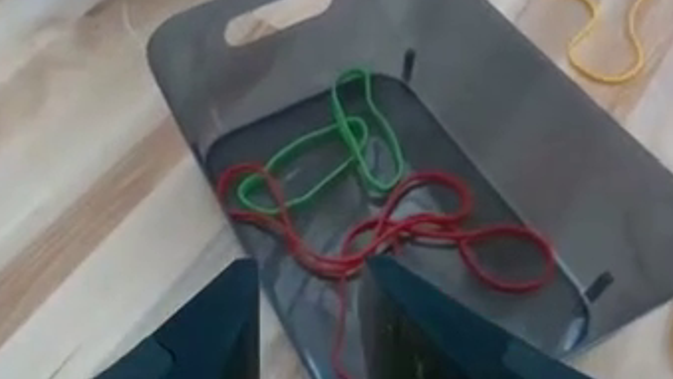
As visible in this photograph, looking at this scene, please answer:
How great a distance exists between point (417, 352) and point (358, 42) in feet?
0.940

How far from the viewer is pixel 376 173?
12.85 inches

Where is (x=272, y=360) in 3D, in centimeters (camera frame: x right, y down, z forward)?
(-2.8, 7.3, 27.5)

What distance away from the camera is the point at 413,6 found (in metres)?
0.318

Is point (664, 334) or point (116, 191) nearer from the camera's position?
point (664, 334)

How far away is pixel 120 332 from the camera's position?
0.281 m

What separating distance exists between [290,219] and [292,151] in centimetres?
4.1

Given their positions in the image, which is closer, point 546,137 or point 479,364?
point 479,364

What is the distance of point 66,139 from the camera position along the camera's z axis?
341 mm

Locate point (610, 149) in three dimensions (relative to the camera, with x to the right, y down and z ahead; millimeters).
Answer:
(98, -14, 245)

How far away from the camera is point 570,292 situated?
29.4 centimetres

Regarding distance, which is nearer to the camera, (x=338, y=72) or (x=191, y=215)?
(x=191, y=215)

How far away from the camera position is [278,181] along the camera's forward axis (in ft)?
1.062

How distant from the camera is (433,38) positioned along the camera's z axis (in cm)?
32.2

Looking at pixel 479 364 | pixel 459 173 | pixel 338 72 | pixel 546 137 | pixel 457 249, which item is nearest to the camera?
pixel 479 364

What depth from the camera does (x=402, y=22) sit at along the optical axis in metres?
0.335

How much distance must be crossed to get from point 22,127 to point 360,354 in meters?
0.225

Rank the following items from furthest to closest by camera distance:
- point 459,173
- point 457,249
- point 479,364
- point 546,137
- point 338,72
point 338,72
point 459,173
point 457,249
point 546,137
point 479,364

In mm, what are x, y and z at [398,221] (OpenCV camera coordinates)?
(28, 15, 311)

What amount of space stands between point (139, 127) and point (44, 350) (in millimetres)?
129

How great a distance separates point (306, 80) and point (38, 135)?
15.3 cm

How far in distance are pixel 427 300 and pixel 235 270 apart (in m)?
0.030

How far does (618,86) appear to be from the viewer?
1.179 feet
